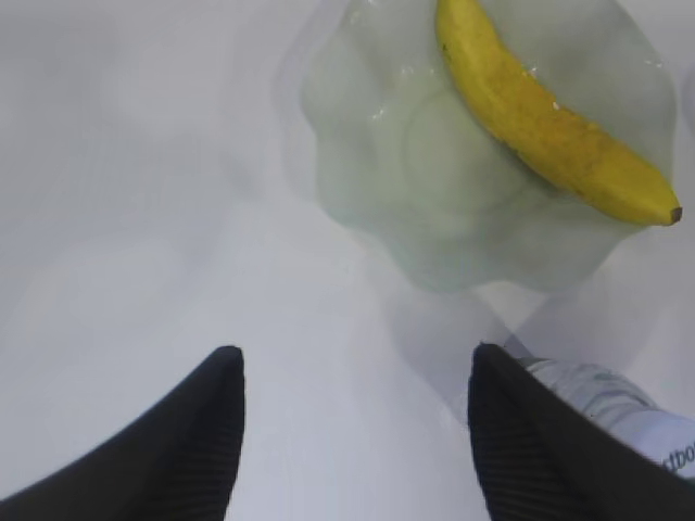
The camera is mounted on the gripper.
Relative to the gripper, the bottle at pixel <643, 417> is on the right.
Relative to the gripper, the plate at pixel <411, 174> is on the right.
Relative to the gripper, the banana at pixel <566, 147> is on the right.
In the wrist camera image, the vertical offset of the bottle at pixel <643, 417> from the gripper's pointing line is 42 millimeters down.
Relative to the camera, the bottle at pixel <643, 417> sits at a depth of 173 millimeters.
